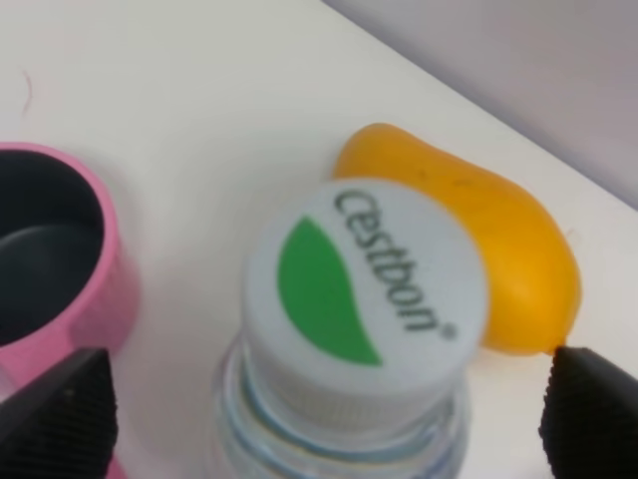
Where does the orange-yellow fruit sit, left or right, with respect to the gripper? Right.
Compute the distance along the gripper's forward axis from the finger tips to the orange-yellow fruit. I need it in centimeters. 11.1 centimetres.
